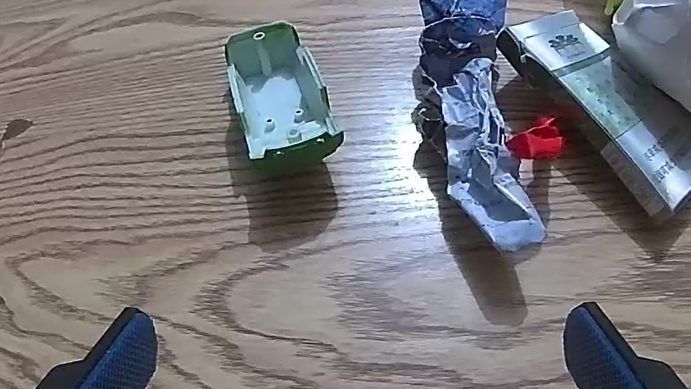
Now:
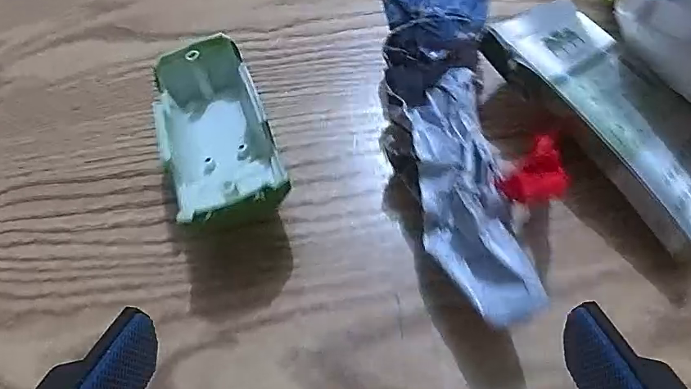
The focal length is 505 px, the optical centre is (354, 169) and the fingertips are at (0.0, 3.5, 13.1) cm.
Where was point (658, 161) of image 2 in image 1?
[642, 142]
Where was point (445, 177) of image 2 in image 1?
[467, 138]
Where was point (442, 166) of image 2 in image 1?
[465, 129]
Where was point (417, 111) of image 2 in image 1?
[445, 89]
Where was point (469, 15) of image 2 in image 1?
[490, 17]
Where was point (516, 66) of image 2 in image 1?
[526, 59]
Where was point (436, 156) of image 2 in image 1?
[461, 122]
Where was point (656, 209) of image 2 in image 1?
[638, 178]
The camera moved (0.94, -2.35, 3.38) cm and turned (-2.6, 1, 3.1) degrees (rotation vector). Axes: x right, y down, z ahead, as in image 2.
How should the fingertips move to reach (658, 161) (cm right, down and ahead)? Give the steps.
Same point in image 1: (642, 142)
Lens distortion: too large to triangulate
Estimated depth: about 15.0 cm
Right of the camera: about 10.4 cm
Down from the camera: about -0.3 cm
Offset = (right, down, depth) - fingertips = (10.4, -0.3, 15.0) - (0.0, 3.5, 13.1) = (10.4, -3.8, 1.9) cm
Between the fingers? no
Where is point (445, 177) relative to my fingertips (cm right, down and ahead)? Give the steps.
Same point in image 1: (467, 138)
Lens distortion: small
Without the rotation = (467, 138) rotated by (2.6, -1, -3.1) degrees = (456, 109)
Parallax in y = 109 - 177 = -68 px
Pixels from centre = 109 - 169 = -60 px
Depth = (focal length * move down - pixels from centre * move ahead) / parallax = (505 * (-2.35) - (-60) * 3.38) / (-68) = (-1186.75 - (-202.8)) / (-68) = -983.95 / (-68) = 14.5 cm
Right of the camera = (x - centre x) * depth / focal length = (445 - 354) * 14.5 / 505 = 2.6 cm
Down from the camera = (y - centre y) * depth / focal length = (177 - 169) * 14.5 / 505 = 0.2 cm
Offset = (right, down, depth) - fingertips = (2.6, 0.2, 14.5) - (0.0, 3.5, 13.1) = (2.6, -3.3, 1.4) cm
Between the fingers? no
